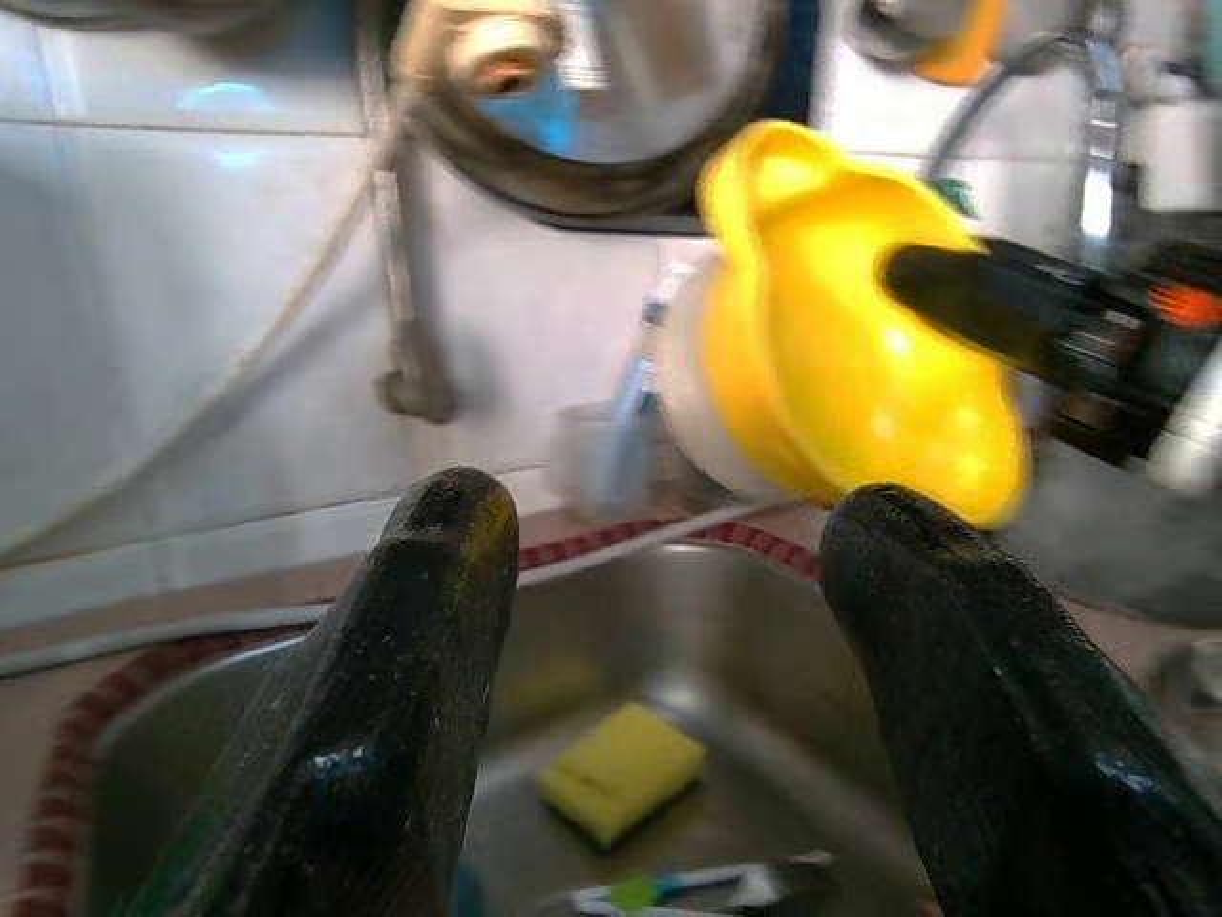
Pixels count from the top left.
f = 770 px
Query: Find the depth of the bowl. (Unit: cm)
Result: 25.8
Query: please estimate depth for the yellow sponge
(Unit: cm)
Result: 49.7
Query: the yellow sponge, width
(Unit: cm)
Result: 9.7
